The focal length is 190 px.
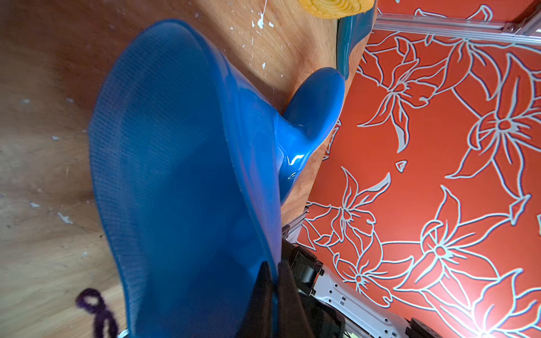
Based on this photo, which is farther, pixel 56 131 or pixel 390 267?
pixel 390 267

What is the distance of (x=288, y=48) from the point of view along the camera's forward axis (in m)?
0.28

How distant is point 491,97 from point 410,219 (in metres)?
0.42

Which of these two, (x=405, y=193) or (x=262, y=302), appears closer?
(x=262, y=302)

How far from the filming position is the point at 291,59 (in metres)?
0.29

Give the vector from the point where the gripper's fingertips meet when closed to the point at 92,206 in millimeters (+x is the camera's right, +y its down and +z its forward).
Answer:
(-132, -21, 43)

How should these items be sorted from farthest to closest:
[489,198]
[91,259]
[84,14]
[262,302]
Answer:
[489,198]
[91,259]
[84,14]
[262,302]

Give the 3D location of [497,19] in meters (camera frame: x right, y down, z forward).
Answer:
(0.657, -0.395, 0.554)

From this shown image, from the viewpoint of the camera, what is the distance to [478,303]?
0.58 meters

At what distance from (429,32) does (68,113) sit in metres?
0.92

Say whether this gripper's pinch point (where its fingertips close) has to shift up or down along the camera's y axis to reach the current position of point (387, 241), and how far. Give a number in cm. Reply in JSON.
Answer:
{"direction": "down", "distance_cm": 21.5}

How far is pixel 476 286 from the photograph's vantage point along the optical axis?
579 mm

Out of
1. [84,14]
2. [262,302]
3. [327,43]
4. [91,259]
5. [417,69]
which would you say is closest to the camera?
[262,302]

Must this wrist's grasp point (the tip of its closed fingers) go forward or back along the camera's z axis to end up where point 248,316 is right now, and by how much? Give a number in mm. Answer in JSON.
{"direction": "back", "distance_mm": 31}

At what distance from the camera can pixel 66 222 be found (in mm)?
129

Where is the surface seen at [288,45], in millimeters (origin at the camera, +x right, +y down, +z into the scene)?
(21, -158, 272)

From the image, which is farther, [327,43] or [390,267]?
[390,267]

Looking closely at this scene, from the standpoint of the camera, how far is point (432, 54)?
25.16 inches

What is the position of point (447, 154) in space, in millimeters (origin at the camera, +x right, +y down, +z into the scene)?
(565, -26, 615)

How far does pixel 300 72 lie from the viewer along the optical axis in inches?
13.03

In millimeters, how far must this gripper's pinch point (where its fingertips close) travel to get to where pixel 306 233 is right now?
778

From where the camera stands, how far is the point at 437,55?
0.63 m

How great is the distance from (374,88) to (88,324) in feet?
2.84

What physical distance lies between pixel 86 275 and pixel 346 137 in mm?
767

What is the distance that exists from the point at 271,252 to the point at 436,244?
0.79 meters

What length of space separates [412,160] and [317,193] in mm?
354

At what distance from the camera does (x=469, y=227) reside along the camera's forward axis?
0.59 m
